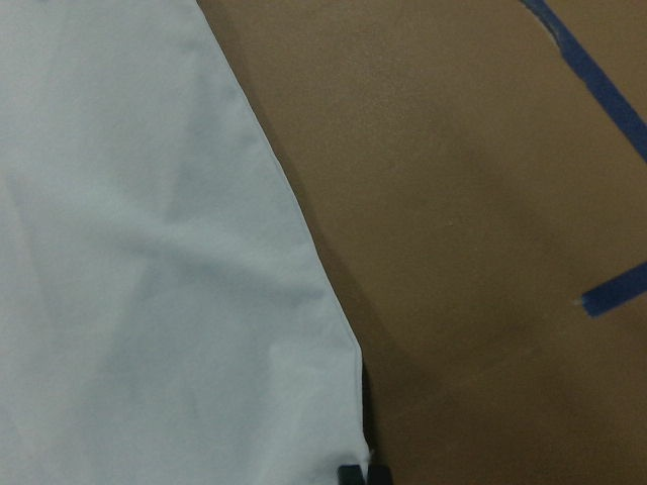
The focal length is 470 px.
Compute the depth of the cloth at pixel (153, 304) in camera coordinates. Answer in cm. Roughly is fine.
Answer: 23 centimetres
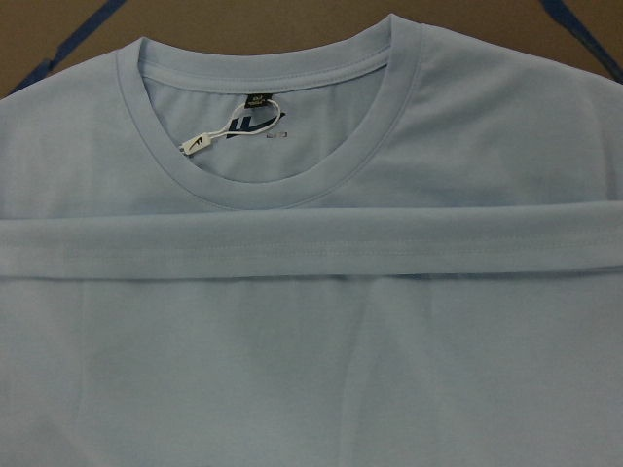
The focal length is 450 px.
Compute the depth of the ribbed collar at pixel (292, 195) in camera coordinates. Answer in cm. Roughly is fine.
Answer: 28 centimetres
